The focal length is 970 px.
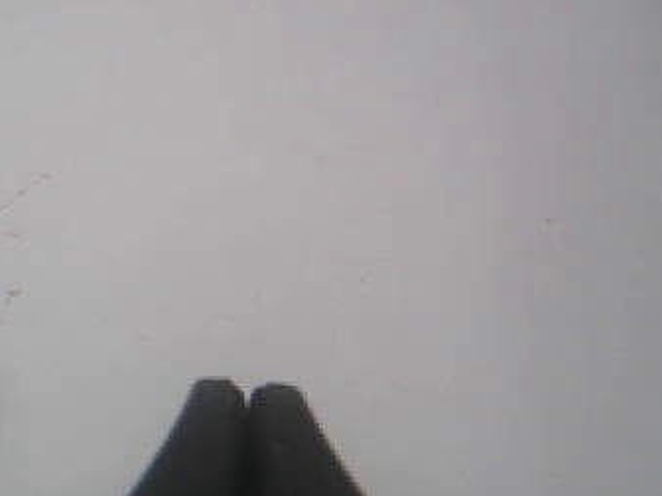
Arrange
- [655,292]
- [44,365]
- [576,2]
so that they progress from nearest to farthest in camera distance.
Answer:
[44,365] → [655,292] → [576,2]

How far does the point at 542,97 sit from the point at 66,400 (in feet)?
0.96

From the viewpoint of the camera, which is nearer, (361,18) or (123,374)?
(123,374)

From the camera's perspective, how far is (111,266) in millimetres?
357

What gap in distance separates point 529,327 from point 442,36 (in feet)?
0.71

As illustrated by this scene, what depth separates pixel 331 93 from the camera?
18.50 inches

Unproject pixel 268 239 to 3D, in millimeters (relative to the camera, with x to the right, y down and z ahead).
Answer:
(-25, -3, 383)

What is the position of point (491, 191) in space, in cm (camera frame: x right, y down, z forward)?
(6.9, -2.5, 42.7)

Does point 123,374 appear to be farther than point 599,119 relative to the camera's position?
No

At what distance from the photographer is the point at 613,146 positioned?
467 mm

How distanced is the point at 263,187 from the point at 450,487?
0.15 meters

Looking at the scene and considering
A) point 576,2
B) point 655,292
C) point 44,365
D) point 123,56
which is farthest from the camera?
point 576,2

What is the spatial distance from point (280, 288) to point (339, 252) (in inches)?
1.29

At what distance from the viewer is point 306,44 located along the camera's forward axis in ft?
1.65

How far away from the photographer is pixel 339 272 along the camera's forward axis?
375 mm

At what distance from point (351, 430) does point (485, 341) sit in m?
0.07

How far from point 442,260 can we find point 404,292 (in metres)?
0.03

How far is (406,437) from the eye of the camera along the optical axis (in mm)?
321

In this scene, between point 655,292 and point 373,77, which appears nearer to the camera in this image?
point 655,292

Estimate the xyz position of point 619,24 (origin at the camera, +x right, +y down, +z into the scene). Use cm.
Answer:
(16.3, -12.8, 56.5)

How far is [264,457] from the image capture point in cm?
9.3

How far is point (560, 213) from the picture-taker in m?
0.42

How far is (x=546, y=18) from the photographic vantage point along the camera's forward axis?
559 millimetres
